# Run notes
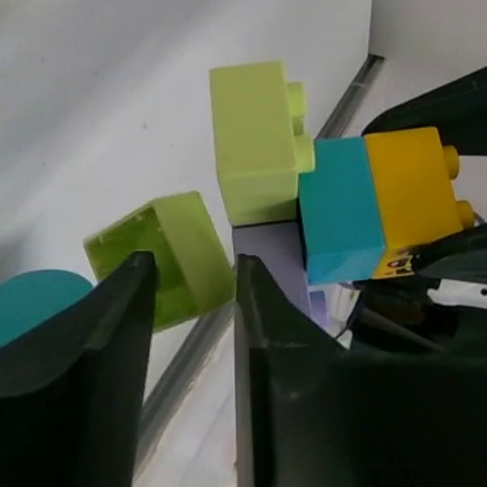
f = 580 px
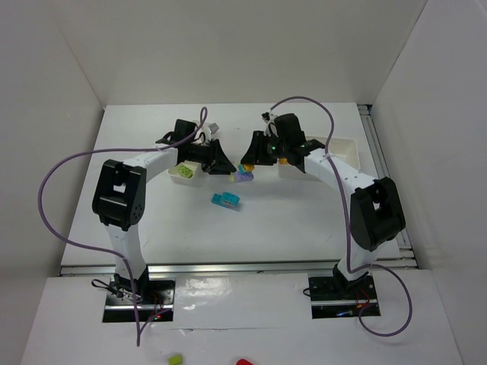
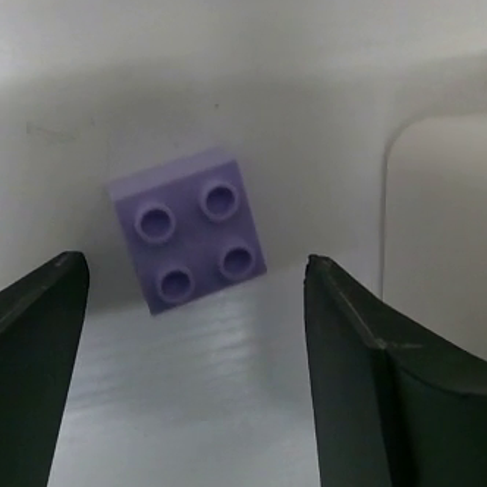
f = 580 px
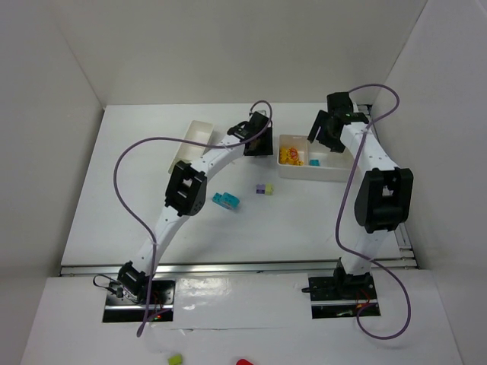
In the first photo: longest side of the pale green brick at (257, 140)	0.04 metres
